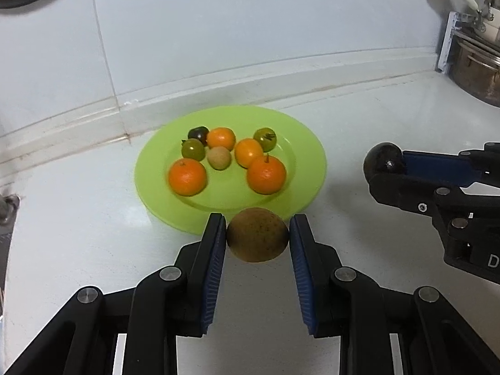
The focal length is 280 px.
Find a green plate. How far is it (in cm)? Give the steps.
Location: (226, 194)
Edges: (135, 183), (324, 151)
Size in the image = √((324 − 135)² + (183 − 151)²) = 192 px
Actual size ≈ 21.6 cm
Distance = focal length × actual size ÷ size in the image = 280 × 21.6 ÷ 192 = 31.5 cm
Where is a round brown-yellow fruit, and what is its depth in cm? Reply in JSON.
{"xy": [256, 233], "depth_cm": 11.2}
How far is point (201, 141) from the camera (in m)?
0.337
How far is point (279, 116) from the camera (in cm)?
37.8
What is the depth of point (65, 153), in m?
0.349
